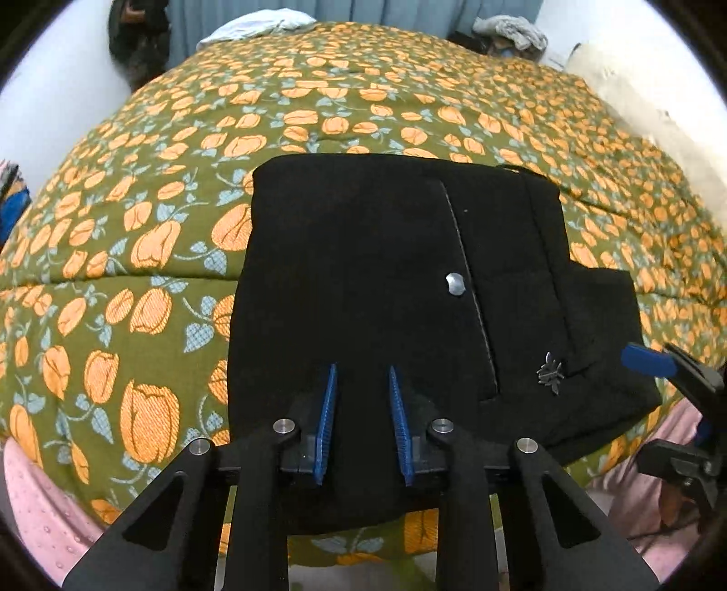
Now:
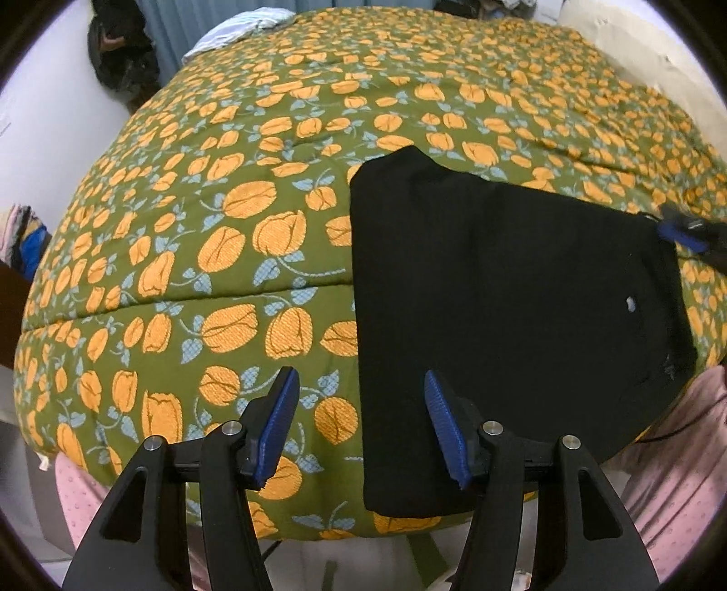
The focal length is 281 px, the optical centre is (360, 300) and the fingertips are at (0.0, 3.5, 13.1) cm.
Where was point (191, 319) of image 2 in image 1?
[198, 300]
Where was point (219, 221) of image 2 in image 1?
[239, 197]
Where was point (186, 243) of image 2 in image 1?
[197, 215]
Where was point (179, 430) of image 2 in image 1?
[172, 434]
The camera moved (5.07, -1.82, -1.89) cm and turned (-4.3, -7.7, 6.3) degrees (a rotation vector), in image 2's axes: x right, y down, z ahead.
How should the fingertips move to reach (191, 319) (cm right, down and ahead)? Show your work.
In image 1: (198, 300)
Lens distortion: too large to triangulate
Estimated depth ~ 19.6 cm
Right of the camera ~ -13.6 cm
Down from the camera ~ 1.6 cm
From the fingertips = (right, down, depth) - fingertips = (-13.6, 1.6, 19.6) - (0.0, 3.5, 13.1) = (-13.6, -1.9, 6.5) cm
Between the fingers? no
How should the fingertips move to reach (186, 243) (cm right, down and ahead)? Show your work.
In image 1: (197, 215)
Lens distortion: too large to triangulate
Estimated depth ~ 23.1 cm
Right of the camera ~ -16.8 cm
Down from the camera ~ -5.5 cm
From the fingertips = (right, down, depth) - fingertips = (-16.8, -5.5, 23.1) - (0.0, 3.5, 13.1) = (-16.8, -9.0, 10.0) cm
Between the fingers? no
